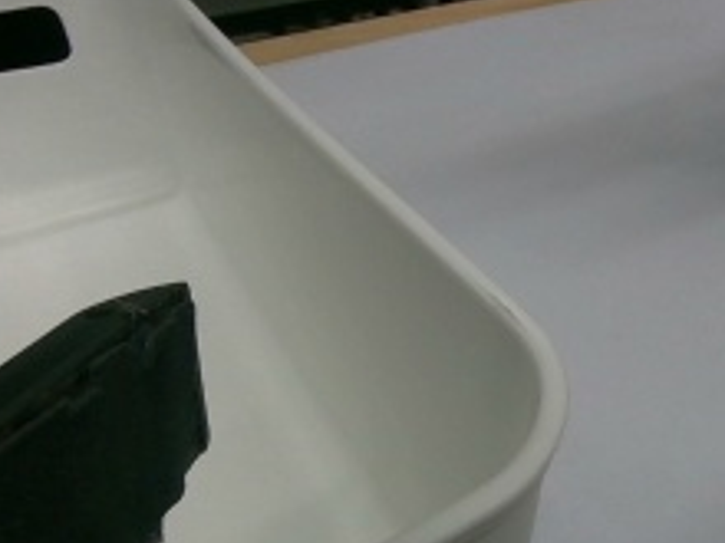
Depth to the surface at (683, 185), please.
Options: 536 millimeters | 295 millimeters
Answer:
295 millimeters
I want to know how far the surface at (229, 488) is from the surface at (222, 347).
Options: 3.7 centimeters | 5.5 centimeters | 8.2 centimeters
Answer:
5.5 centimeters
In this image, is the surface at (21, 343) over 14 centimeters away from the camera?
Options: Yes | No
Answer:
Yes
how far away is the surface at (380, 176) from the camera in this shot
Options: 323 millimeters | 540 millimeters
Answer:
323 millimeters
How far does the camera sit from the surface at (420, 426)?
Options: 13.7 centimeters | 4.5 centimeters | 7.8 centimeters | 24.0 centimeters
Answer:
13.7 centimeters
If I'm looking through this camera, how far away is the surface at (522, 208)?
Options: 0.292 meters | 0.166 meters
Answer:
0.292 meters
